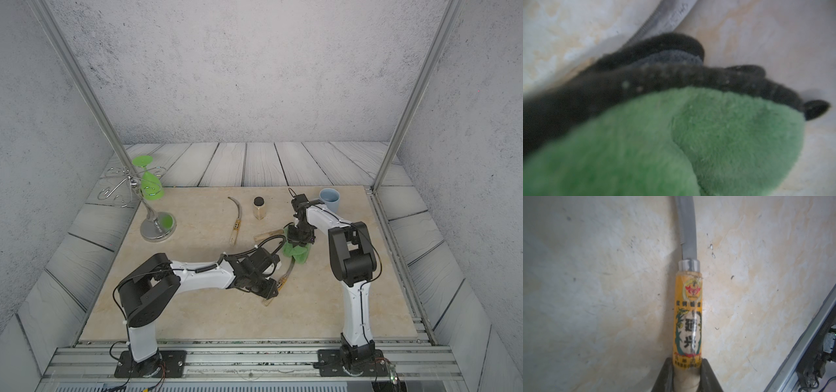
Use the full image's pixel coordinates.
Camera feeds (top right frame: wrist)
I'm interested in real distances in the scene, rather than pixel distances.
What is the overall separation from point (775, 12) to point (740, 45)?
2.1 cm

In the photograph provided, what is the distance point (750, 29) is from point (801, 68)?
0.130 feet

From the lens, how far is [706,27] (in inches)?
2.72

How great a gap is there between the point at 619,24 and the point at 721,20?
6.8cm

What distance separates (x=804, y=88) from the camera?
72 millimetres

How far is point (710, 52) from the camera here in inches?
2.93

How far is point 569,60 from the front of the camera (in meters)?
0.093

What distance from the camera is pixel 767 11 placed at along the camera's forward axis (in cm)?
6.1

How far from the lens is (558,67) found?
0.098m

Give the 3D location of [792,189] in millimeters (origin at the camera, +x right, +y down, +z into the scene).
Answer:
(106, 72, 101)

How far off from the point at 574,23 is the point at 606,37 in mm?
26

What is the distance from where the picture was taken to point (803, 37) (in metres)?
0.063

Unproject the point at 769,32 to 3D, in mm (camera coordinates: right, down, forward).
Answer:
(54, -40, 65)

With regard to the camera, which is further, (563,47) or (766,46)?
(563,47)

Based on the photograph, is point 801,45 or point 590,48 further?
point 590,48

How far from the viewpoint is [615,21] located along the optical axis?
77mm

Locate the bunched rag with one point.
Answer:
[709, 144]
